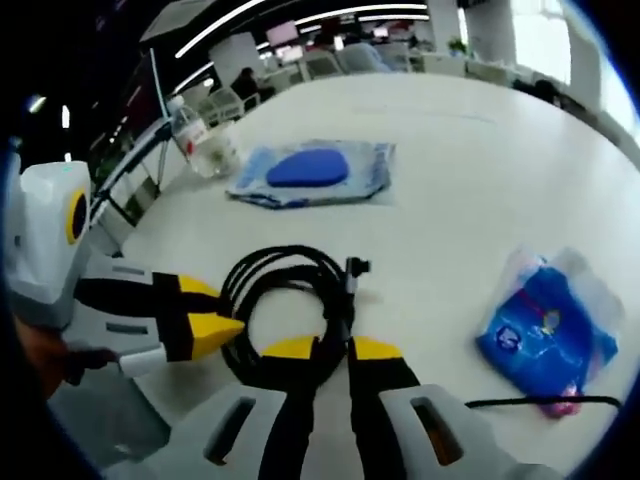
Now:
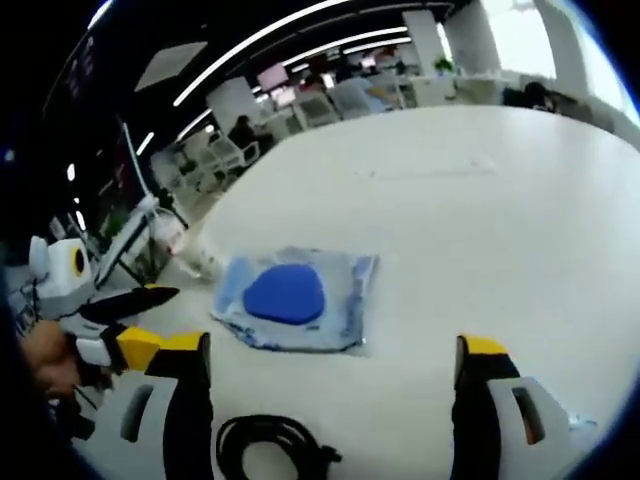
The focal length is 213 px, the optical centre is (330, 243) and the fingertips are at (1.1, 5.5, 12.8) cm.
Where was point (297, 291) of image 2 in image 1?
[322, 164]
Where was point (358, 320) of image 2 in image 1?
[383, 172]
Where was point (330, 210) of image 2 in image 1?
[348, 123]
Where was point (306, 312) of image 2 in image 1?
[332, 175]
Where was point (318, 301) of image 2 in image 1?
[343, 168]
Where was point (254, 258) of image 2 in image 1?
[278, 148]
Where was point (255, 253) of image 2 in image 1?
[279, 145]
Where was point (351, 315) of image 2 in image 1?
[376, 172]
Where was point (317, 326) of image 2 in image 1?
[342, 184]
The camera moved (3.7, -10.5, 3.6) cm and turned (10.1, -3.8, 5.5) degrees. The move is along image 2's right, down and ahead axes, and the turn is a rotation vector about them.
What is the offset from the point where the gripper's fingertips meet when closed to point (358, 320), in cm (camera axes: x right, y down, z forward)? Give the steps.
Match in image 1: (383, 172)
Lens distortion: too large to triangulate
Depth ≈ 16.7 cm
Right of the camera ≈ 2.3 cm
Down from the camera ≈ 6.4 cm
From the fingertips = (right, down, depth) - fingertips = (2.3, 6.4, 16.7) - (1.1, 5.5, 12.8) = (1.2, 0.9, 3.9) cm
Between the fingers? no
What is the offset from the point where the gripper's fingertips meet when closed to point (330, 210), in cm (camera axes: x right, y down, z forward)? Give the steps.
Match in image 1: (348, 123)
Lens distortion: too large to triangulate
Depth ≈ 33.9 cm
Right of the camera ≈ 0.1 cm
Down from the camera ≈ -5.4 cm
From the fingertips = (right, down, depth) - fingertips = (0.1, -5.4, 33.9) - (1.1, 5.5, 12.8) = (-1.0, -10.9, 21.1) cm
Between the fingers? no
